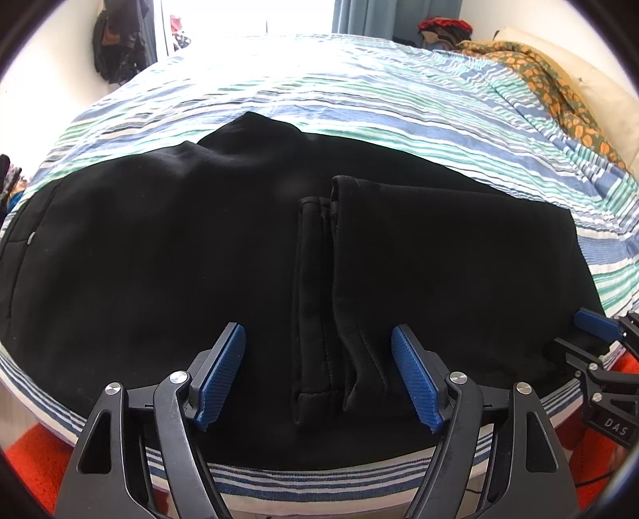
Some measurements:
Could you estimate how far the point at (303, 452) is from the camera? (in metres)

0.096 m.

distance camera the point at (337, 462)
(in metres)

0.095 m.

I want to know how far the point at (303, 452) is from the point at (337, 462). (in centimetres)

1.9 cm.

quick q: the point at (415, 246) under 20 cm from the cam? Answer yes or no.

Yes.

